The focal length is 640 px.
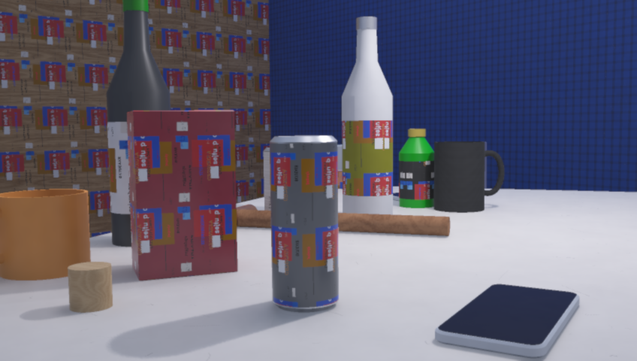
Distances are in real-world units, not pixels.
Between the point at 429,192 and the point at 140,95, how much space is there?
546 mm

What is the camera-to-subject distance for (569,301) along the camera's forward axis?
0.48 meters

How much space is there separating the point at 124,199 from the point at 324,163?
37.4 centimetres

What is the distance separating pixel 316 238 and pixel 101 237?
46.2 centimetres

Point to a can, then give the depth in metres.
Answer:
[304,222], 0.481 metres

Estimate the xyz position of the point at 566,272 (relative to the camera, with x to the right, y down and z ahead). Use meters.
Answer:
(0.237, 0.088, 0.612)

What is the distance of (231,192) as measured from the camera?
2.046ft

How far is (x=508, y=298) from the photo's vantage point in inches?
19.34

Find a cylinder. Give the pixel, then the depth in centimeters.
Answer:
(90, 286), 49.6 centimeters

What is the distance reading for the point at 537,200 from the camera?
1.20 m

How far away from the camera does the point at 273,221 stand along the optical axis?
0.49 metres

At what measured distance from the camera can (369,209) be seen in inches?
36.87

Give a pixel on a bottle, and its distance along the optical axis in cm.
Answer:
[416,172], 110.1 cm

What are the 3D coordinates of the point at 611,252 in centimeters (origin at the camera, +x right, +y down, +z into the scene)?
(32.2, 7.9, 70.7)

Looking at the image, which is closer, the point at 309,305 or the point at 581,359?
the point at 581,359

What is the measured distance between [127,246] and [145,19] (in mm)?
275

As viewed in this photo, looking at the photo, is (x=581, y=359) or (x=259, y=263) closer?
(x=581, y=359)

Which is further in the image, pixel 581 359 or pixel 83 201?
pixel 83 201

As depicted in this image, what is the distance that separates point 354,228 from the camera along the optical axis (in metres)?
0.85

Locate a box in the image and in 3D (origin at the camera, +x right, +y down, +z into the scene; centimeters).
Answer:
(182,192), at (-12.9, 1.2, 60.6)

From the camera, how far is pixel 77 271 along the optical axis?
495 mm
